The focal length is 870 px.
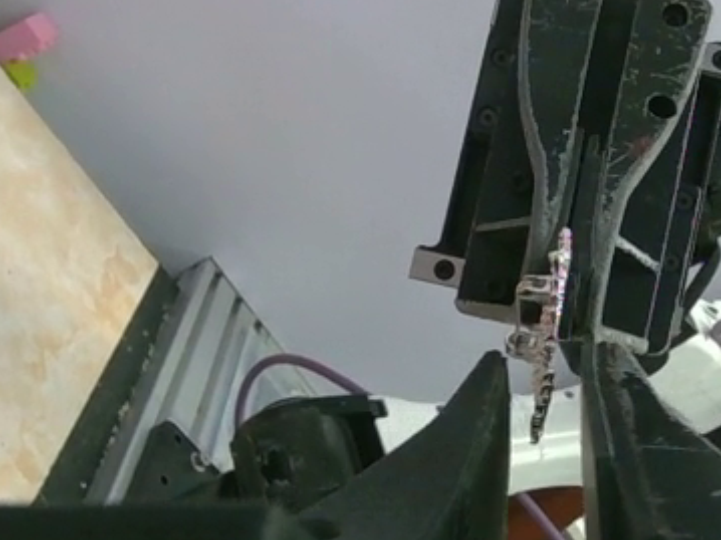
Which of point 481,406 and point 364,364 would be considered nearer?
point 481,406

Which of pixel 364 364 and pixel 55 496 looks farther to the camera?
pixel 364 364

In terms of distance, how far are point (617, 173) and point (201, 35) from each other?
0.57 m

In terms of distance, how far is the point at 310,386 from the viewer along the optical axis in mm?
855

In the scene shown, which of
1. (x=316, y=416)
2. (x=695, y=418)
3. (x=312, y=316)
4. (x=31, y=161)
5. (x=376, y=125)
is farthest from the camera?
(x=312, y=316)

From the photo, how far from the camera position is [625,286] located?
0.23 meters

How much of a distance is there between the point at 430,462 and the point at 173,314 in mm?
648

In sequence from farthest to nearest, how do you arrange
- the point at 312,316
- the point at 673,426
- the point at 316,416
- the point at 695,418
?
the point at 312,316 > the point at 695,418 > the point at 316,416 > the point at 673,426

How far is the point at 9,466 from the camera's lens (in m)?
0.49

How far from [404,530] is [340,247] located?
72.0 cm

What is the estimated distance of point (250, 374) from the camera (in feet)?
2.32

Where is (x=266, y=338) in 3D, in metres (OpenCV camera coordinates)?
(-0.080, 0.061, 0.823)

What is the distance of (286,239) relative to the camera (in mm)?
794

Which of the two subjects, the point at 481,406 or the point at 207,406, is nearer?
the point at 481,406

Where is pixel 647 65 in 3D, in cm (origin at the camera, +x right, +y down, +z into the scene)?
(7.6, -5.5, 22.1)

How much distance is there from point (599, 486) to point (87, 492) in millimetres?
479

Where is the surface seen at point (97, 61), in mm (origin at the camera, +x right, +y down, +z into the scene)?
(-197, -162, 724)

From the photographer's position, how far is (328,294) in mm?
818

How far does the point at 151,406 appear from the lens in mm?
619

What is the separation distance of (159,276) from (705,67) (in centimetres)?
55.9

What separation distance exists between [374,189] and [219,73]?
0.15 meters

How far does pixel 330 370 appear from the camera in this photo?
2.738 feet

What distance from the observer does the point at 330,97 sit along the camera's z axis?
728mm
